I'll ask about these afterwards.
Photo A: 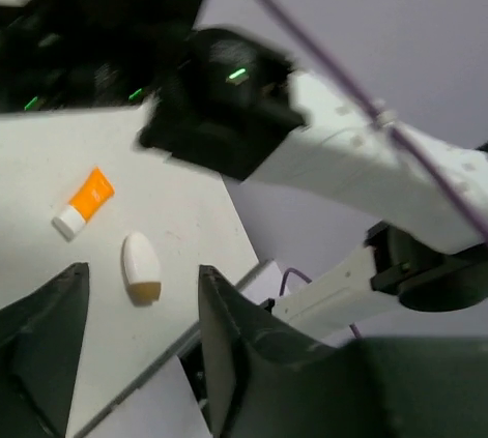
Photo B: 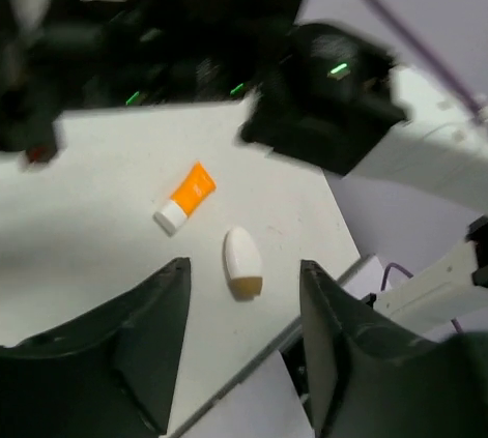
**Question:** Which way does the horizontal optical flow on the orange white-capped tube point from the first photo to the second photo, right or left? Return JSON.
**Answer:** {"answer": "right"}

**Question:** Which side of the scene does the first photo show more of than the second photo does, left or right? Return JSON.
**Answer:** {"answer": "right"}

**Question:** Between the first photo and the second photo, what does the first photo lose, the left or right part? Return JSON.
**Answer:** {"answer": "left"}

